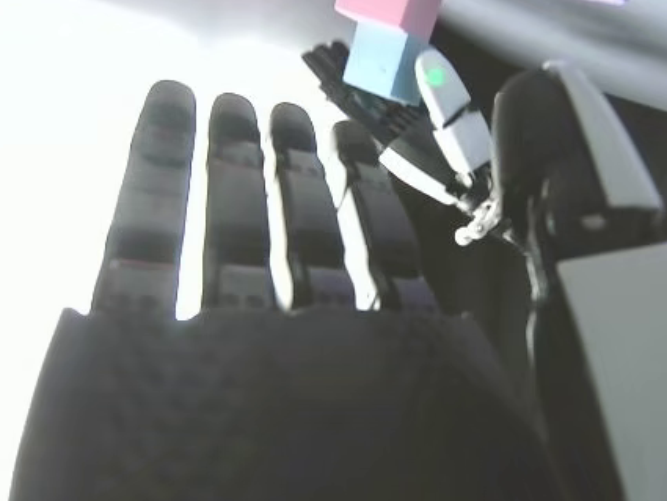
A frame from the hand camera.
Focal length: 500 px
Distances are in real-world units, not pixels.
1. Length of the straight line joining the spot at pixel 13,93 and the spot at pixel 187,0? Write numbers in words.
sixteen centimetres
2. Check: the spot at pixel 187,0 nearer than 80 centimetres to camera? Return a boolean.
true
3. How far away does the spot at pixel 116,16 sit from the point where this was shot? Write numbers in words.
forty-two centimetres
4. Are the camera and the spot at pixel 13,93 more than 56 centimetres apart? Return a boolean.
false
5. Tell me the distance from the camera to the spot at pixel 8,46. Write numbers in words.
thirty-eight centimetres
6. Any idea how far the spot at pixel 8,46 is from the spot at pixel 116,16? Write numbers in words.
eight centimetres
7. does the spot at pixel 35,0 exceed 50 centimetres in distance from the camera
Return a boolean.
false
